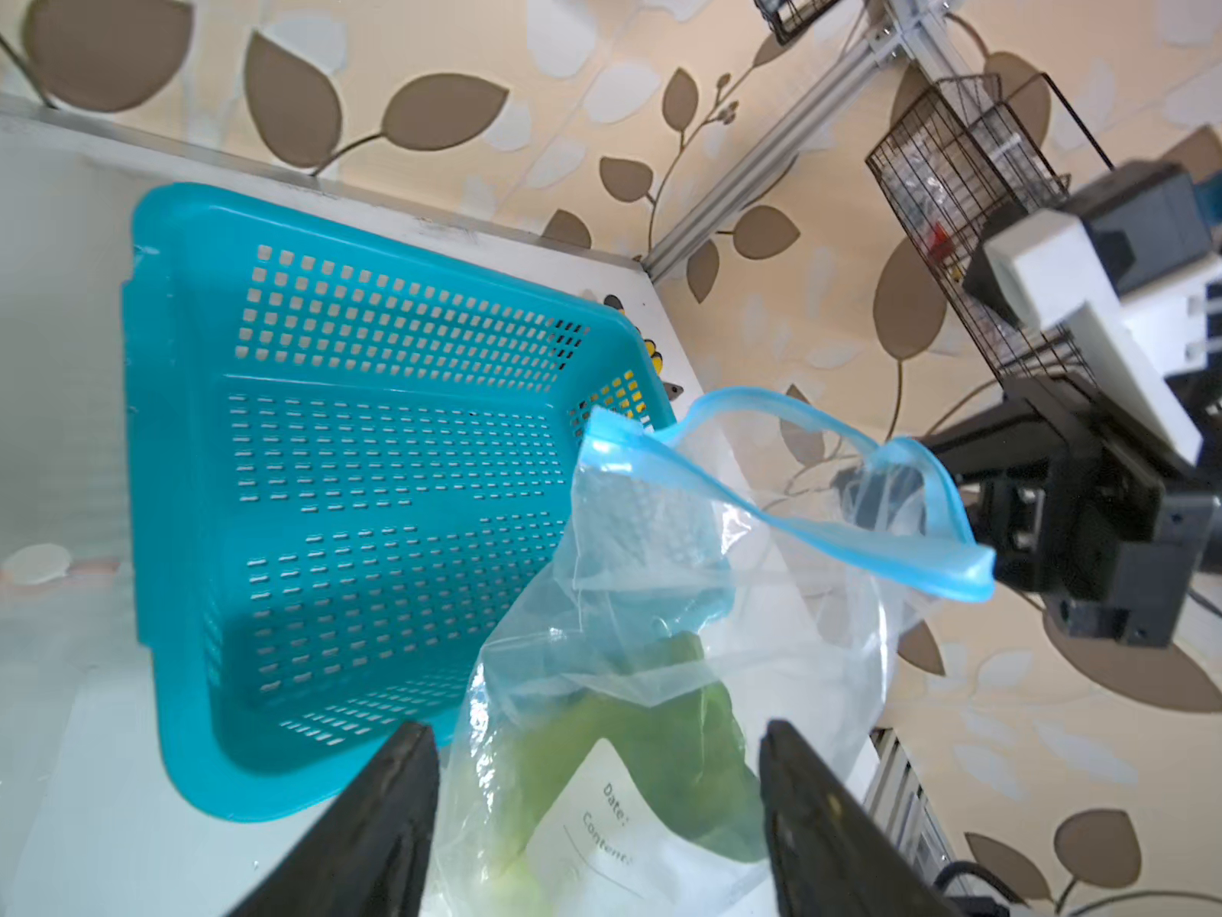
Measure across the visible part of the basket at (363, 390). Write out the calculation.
Physical size ≈ 27.9 cm
Edge pixels: (251, 820), (424, 250)
Size in the image = sqrt((424 - 251)^2 + (820 - 250)^2) = 596 px
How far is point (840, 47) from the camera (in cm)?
60.8
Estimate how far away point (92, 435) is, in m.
0.263
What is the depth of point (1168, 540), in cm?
18.1
